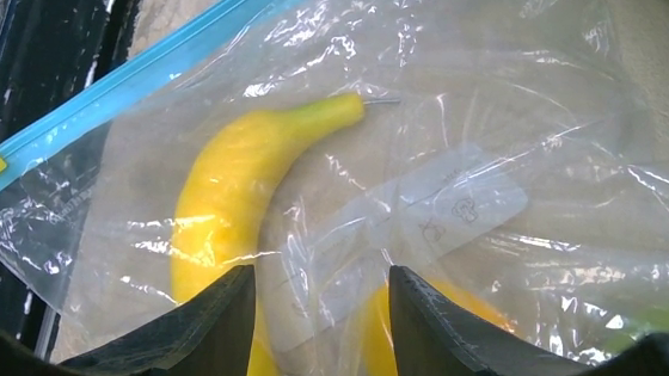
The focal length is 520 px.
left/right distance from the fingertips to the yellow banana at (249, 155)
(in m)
That's 0.028 m left.
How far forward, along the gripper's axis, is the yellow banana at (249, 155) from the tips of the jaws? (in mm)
69 mm ahead.
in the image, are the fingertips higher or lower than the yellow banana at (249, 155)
The fingertips are lower in the image.
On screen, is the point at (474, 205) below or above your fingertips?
In the shot, the point at (474, 205) is above the fingertips.
